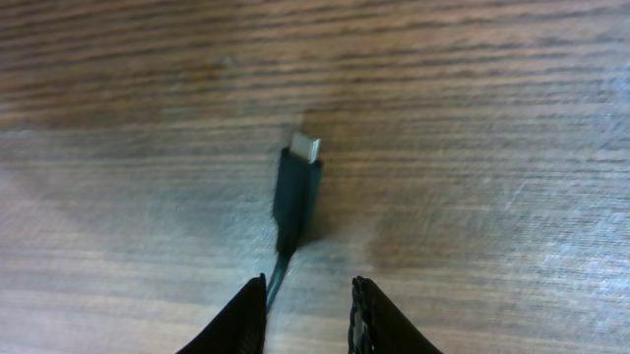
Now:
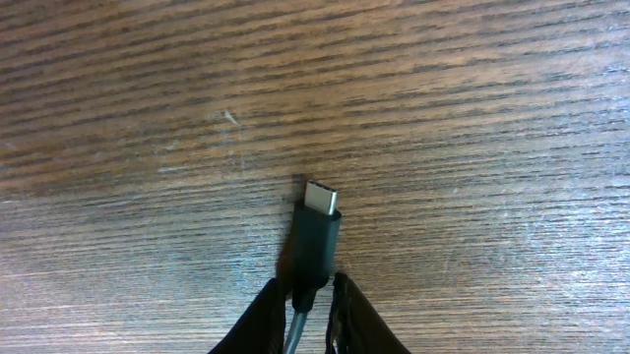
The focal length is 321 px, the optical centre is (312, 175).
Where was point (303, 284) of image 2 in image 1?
[287, 232]
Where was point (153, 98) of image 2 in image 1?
[158, 40]
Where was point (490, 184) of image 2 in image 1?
[476, 148]
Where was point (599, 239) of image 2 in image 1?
[576, 212]
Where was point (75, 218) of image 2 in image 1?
[84, 152]
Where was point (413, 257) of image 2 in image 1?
[395, 215]
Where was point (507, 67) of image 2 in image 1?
[501, 29]
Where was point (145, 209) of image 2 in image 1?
[148, 149]
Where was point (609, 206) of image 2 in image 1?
[589, 179]
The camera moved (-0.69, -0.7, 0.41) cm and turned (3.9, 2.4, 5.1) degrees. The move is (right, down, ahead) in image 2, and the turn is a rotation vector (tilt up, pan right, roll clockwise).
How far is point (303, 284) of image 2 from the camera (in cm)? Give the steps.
Same point in image 1: (287, 232)
Lens distortion: small
Without the rotation = (287, 232) rotated by (-3.9, -2.4, -5.1) degrees = (279, 258)
Disparity in y = 258 - 284 = -26 px
Pixels from centre = 258 - 175 = 83 px
Depth = (focal length * move down - pixels from centre * move ahead) / disparity = (321 * (-0.7) - 83 * 0.41) / (-26) = (-224.7 - 34.03) / (-26) = -258.73 / (-26) = 10.0 cm
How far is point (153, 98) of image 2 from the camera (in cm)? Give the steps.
Same point in image 1: (158, 40)
Lens distortion: small
Without the rotation = (158, 40) rotated by (-3.9, -2.4, -5.1) degrees = (135, 77)
Disparity in y = 77 - 98 = -21 px
Pixels from centre = 77 - 175 = -98 px
Depth = (focal length * move down - pixels from centre * move ahead) / disparity = (321 * (-0.7) - (-98) * 0.41) / (-21) = (-224.7 - (-40.18)) / (-21) = -184.52 / (-21) = 8.8 cm
